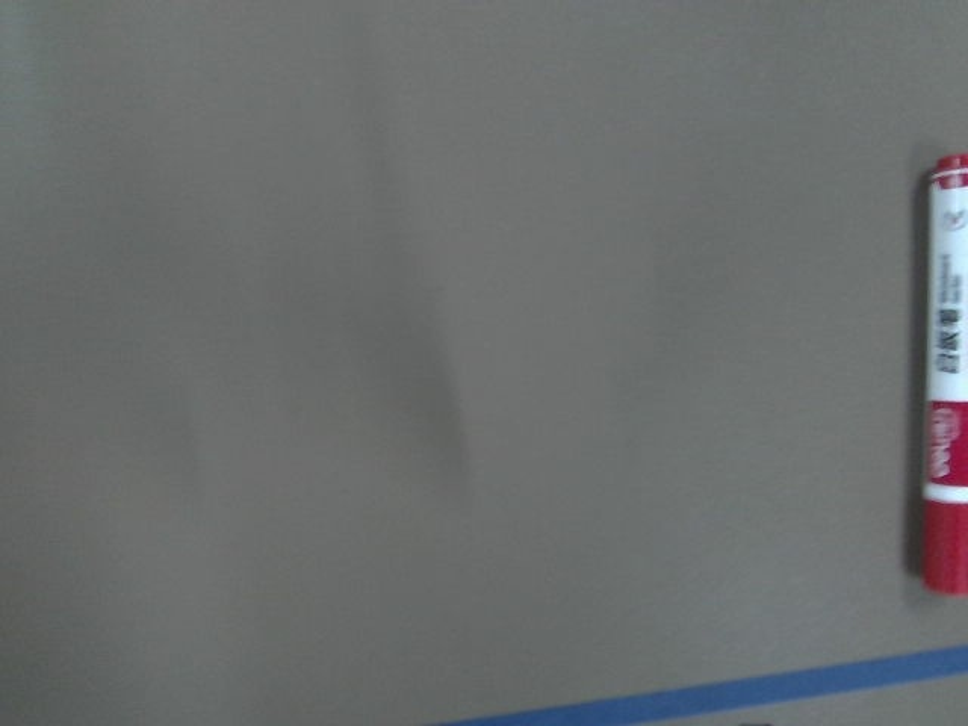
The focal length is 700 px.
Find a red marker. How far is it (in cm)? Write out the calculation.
Location: (946, 490)
Opposite edges: (945, 158), (945, 593)
Size in the image = 593 − 158 = 435 px
Physical size ≈ 14.6 cm
Depth = focal length × physical size ÷ size in the image = 700 × 14.6 ÷ 435 = 23.5 cm
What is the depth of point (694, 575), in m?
0.239
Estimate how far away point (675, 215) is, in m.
0.233
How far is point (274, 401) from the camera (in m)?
0.232
